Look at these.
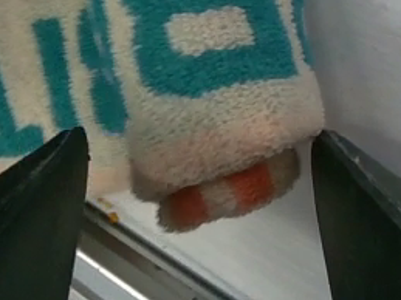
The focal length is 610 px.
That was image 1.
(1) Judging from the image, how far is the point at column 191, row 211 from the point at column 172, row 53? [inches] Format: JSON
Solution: {"value_in": 1.4}
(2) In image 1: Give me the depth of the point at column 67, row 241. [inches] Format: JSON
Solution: {"value_in": 5.2}
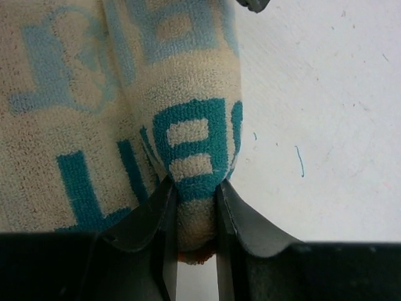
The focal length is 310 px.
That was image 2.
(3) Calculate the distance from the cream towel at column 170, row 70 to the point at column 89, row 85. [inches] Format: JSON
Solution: {"value_in": 1.9}
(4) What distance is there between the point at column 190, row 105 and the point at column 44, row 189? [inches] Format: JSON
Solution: {"value_in": 3.1}
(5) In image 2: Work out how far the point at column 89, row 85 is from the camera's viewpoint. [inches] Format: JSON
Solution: {"value_in": 6.0}
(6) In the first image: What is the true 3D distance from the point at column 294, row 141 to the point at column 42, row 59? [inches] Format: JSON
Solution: {"value_in": 3.5}
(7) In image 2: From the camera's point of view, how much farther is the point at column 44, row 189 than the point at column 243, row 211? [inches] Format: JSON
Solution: {"value_in": 1.7}
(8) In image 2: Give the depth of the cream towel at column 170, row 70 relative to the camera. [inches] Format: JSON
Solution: {"value_in": 5.1}
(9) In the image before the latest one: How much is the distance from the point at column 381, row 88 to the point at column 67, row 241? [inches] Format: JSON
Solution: {"value_in": 3.4}
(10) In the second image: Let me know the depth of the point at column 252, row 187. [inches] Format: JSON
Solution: {"value_in": 8.2}
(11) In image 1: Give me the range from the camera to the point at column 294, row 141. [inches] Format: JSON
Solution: {"value_in": 5.4}
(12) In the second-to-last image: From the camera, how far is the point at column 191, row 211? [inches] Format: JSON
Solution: {"value_in": 5.5}
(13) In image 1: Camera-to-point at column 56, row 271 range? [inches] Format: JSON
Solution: {"value_in": 4.9}
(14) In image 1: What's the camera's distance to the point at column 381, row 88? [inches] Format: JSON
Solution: {"value_in": 6.2}
